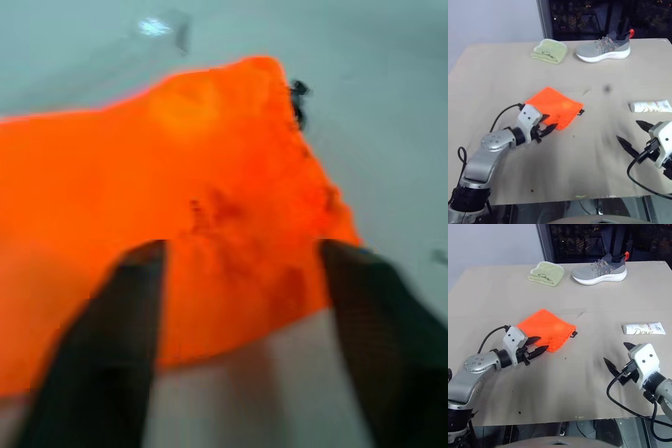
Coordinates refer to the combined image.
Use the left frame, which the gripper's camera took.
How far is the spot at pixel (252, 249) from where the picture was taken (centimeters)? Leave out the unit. 12.7
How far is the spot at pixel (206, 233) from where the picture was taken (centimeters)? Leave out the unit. 13.3
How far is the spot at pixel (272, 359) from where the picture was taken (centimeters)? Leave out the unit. 11.1
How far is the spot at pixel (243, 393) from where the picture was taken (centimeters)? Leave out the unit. 10.7
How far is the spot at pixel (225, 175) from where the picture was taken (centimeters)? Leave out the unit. 14.0
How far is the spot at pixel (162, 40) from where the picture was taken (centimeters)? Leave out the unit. 24.2
